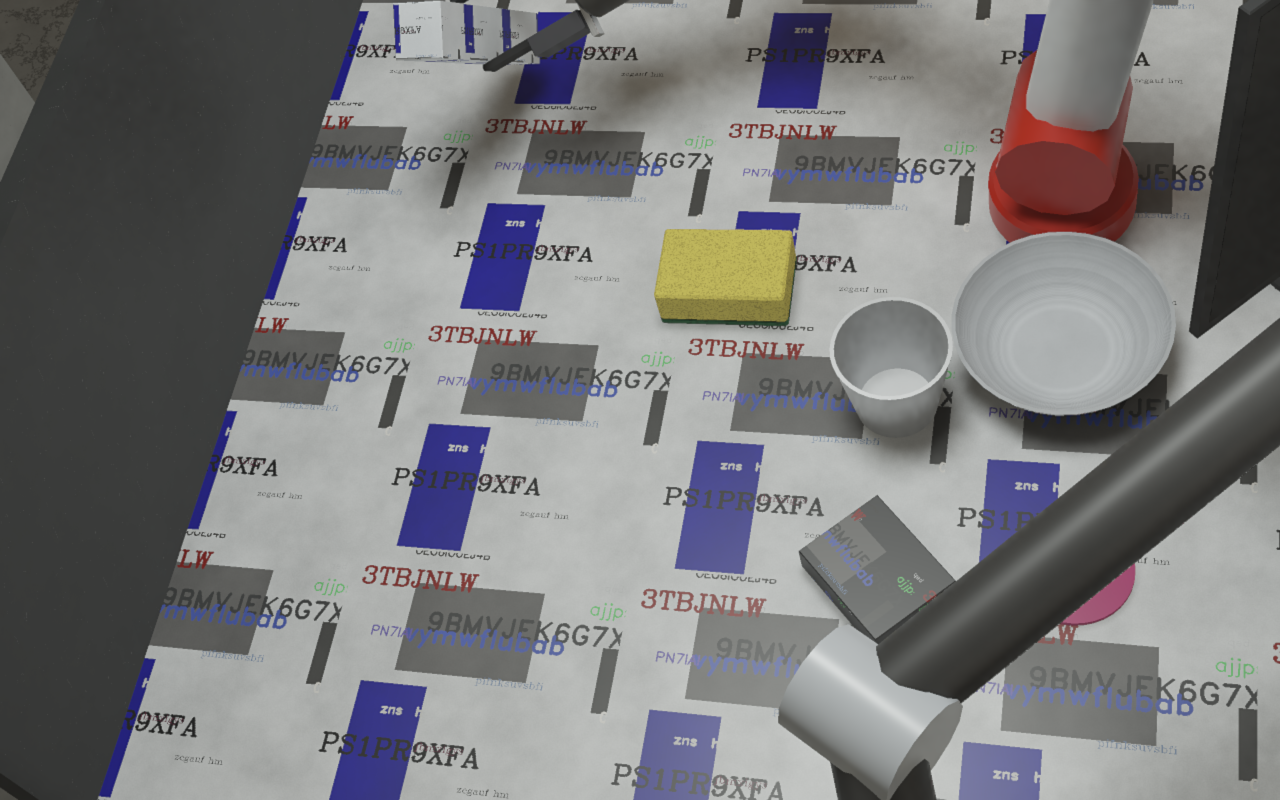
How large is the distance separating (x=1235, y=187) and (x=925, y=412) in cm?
32.1

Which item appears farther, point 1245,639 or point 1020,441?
point 1020,441

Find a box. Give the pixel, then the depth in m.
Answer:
(460, 32), 1.373 m

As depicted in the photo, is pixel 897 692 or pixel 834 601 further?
pixel 834 601

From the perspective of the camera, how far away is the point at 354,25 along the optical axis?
166.2 cm

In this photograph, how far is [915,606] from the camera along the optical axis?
1.229 metres

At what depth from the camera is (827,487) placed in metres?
1.320

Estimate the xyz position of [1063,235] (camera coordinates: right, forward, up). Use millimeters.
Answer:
(324, 1347, 126)

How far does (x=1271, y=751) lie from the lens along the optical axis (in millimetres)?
1160

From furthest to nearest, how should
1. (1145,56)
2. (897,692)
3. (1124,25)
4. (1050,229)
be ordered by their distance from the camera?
(1145,56), (1050,229), (1124,25), (897,692)

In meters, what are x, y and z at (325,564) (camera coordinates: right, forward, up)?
(-0.243, 1.363, -0.127)

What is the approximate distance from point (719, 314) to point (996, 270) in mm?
218

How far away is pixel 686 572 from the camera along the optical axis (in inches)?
51.34

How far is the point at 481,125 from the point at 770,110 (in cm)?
25.9

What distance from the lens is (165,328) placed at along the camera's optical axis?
1.351 meters

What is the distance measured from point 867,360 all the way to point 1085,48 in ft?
0.929

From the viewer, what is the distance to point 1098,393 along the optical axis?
1.309 metres

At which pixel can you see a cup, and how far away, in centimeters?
[892, 363], 135.3 centimeters

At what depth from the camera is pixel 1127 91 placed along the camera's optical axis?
1.329 metres
